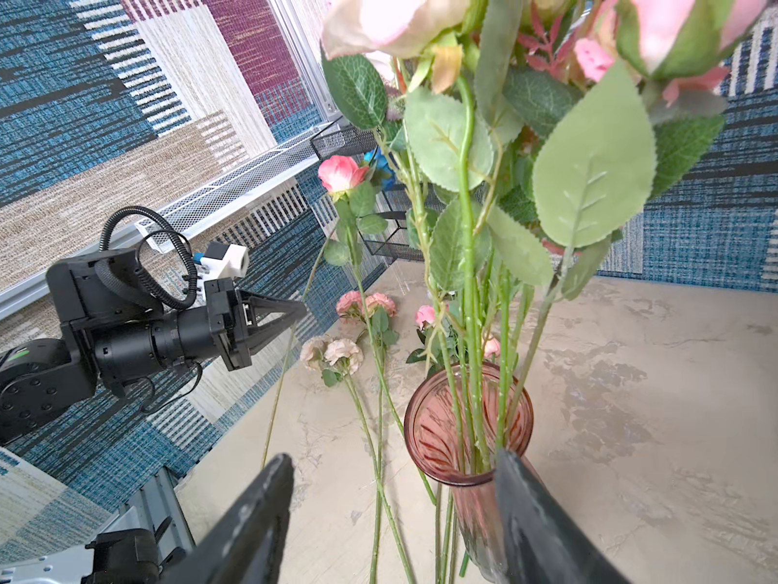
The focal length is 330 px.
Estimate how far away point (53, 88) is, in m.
0.512
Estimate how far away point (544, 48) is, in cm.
15.5
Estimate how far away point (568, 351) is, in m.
0.517
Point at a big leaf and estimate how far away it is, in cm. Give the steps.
Location: (595, 163)
Endpoints: (558, 124), (643, 205)
Size in the image = sqrt((643 - 558)^2 + (205 - 124)^2) = 117 px
Actual size: about 4.6 cm
Distance from the camera = focal length * actual size / size in the image = 330 * 4.6 / 117 = 13.0 cm
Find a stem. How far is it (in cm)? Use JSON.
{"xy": [349, 382], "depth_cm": 66.1}
